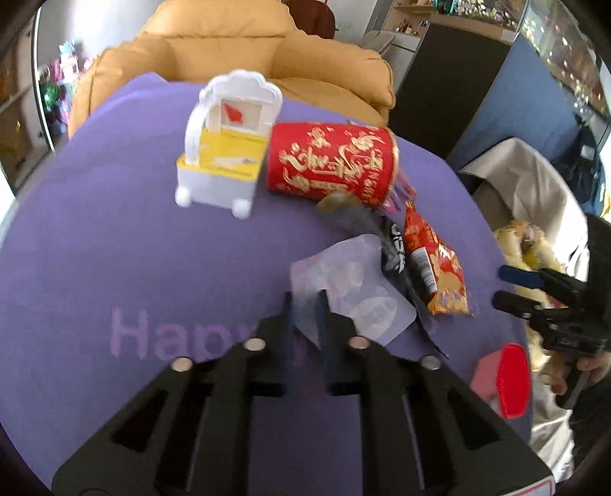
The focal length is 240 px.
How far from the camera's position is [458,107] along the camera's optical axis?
0.452 metres

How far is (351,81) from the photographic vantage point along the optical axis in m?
0.465

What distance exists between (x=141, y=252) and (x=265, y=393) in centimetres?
10.8

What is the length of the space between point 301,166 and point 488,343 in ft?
0.738

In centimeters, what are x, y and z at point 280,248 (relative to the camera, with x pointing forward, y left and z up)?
(14.9, 1.4, -0.3)

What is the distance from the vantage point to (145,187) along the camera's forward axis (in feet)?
0.463

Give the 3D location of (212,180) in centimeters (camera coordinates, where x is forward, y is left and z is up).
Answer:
(13.7, 5.8, 4.0)

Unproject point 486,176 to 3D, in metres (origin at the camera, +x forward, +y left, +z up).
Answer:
(0.494, -0.515, 0.189)

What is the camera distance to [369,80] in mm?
446

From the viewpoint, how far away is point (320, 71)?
49.5 cm

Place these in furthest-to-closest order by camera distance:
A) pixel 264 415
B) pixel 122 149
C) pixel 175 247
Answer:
pixel 122 149
pixel 175 247
pixel 264 415

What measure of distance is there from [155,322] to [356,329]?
0.097m

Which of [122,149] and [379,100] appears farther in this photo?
[379,100]

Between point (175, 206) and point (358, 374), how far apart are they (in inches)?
5.72

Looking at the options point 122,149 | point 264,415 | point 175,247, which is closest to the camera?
point 264,415

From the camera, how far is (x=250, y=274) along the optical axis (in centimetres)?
13.2

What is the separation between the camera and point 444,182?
0.971 feet

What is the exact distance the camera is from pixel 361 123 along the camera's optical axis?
318 mm

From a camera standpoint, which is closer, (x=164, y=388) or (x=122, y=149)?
(x=164, y=388)

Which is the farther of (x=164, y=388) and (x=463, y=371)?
(x=463, y=371)

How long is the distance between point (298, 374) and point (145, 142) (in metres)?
0.226

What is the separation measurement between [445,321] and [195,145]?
218 millimetres

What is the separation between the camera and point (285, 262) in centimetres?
14.3
